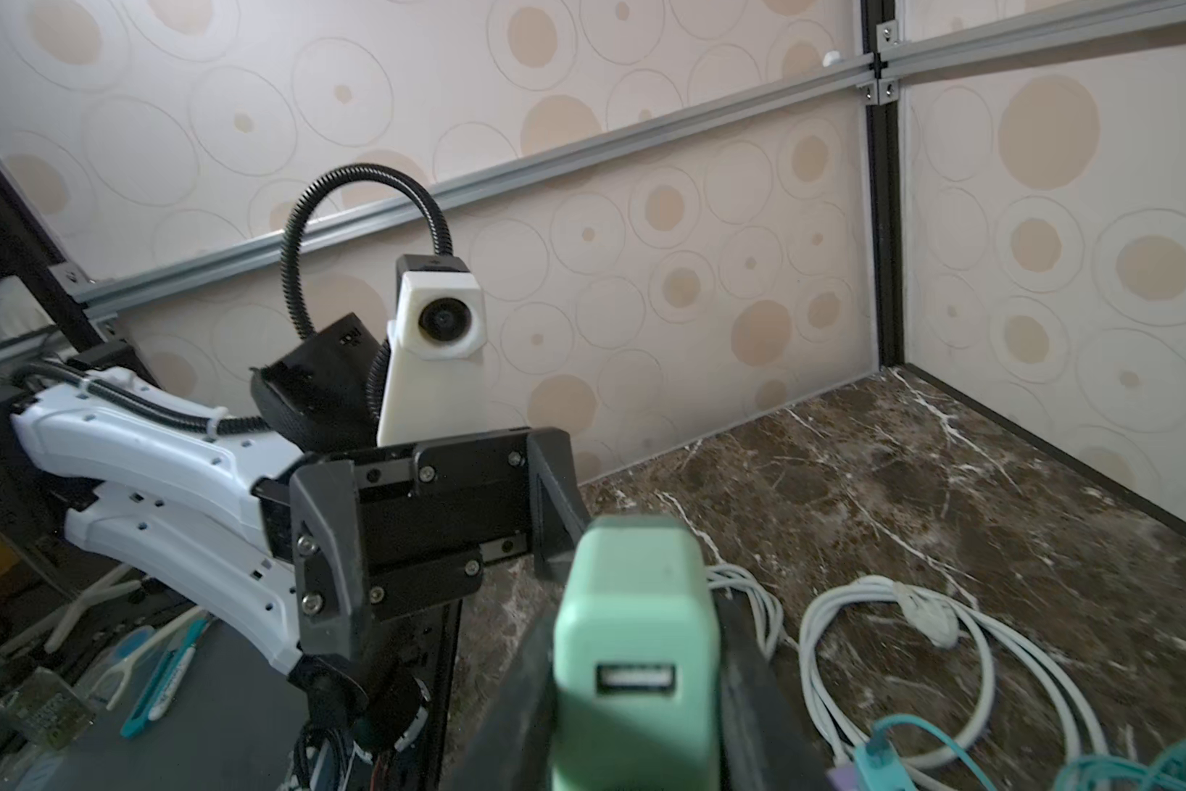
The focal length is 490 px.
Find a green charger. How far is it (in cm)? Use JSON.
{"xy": [635, 738], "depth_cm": 7.5}
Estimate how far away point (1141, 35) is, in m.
0.401
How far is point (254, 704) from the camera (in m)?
0.546
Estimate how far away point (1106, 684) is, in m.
0.367
